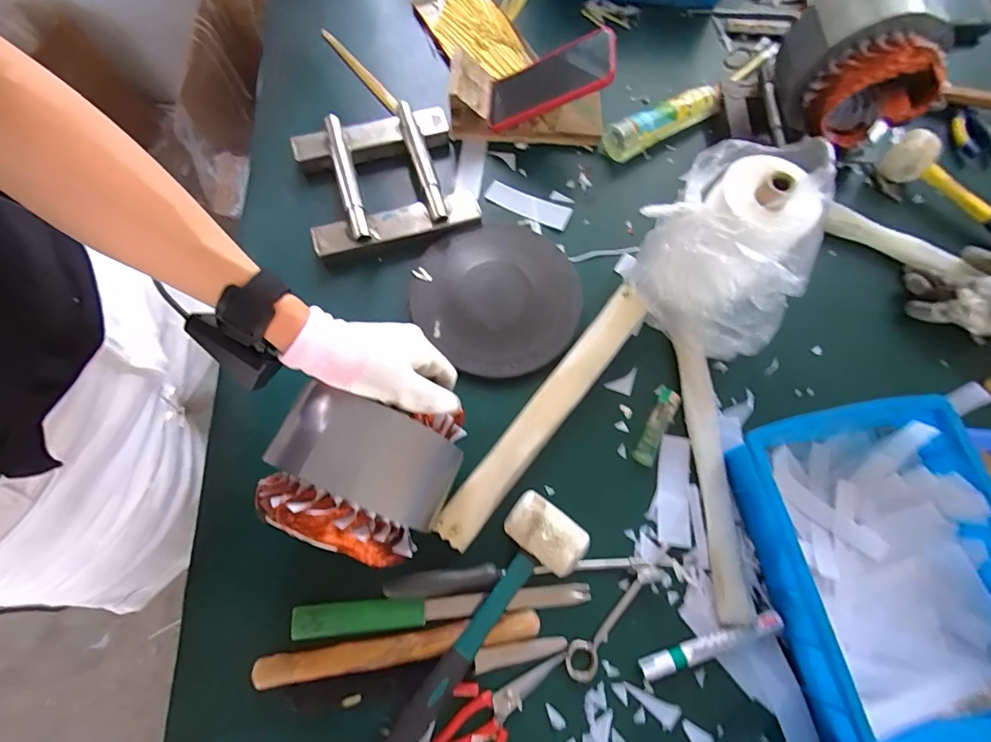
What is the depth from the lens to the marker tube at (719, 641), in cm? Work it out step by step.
Opposite edges: (641, 672), (781, 619)
Actual size parallel to the image plane: about 14.0 cm
Size in pixels = sqrt((781 - 641)^2 + (672 - 619)^2) = 150 px
Focal length: about 460 px
Distance = focal length * actual size / size in pixels = 460 * 14.0 / 150 = 42.9 cm
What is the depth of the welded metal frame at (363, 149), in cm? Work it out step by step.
Opposite edges: (311, 238), (477, 197)
Actual size parallel to the image plane: about 21.0 cm
Size in pixels = sqrt((477 - 311)^2 + (238 - 197)^2) = 171 px
Distance = focal length * actual size / size in pixels = 460 * 21.0 / 171 = 56.5 cm
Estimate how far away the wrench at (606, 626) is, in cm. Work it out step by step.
Opposite edges: (640, 560), (571, 679)
Actual size parallel to the image plane: about 13.0 cm
Size in pixels = sqrt((640 - 571)^2 + (679 - 560)^2) = 138 px
Distance = focal length * actual size / size in pixels = 460 * 13.0 / 138 = 43.3 cm
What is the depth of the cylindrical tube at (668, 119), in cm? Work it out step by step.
Opposite edges: (602, 151), (721, 91)
Actual size parallel to the image plane: about 18.1 cm
Size in pixels = sqrt((721 - 602)^2 + (151 - 91)^2) = 133 px
Distance = focal length * actual size / size in pixels = 460 * 18.1 / 133 = 62.6 cm
